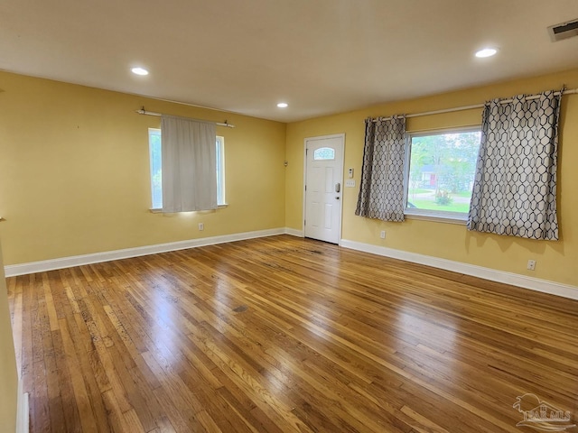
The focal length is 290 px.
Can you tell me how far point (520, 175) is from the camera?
11.3ft

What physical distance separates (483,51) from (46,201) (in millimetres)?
5348

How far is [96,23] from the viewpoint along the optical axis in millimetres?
2320

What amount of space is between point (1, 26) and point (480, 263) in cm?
563

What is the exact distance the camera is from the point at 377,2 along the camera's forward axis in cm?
199

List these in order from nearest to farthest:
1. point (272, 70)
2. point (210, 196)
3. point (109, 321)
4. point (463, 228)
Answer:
point (109, 321) < point (272, 70) < point (463, 228) < point (210, 196)

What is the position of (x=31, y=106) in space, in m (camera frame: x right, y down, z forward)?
(-3.23, -1.37, 3.63)

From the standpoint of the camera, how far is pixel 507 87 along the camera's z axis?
3561 millimetres

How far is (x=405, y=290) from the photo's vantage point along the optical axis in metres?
3.41

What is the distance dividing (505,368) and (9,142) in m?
5.53

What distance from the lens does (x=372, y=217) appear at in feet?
16.4

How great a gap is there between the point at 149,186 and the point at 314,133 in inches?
128

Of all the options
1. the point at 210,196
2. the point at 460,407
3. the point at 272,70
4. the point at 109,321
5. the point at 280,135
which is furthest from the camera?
the point at 280,135

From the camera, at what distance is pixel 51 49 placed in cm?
280

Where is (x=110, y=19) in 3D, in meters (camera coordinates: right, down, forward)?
(-1.39, -1.54, 2.26)

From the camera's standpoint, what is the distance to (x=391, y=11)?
210 centimetres

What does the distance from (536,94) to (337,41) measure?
254cm

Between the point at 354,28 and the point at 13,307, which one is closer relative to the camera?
the point at 354,28

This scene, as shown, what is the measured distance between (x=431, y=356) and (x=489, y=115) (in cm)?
312

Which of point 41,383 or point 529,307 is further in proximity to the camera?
point 529,307

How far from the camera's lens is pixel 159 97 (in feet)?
14.9

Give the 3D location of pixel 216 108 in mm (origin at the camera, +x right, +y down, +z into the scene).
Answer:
(-1312, -1947, 5230)

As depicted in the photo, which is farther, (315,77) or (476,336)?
(315,77)
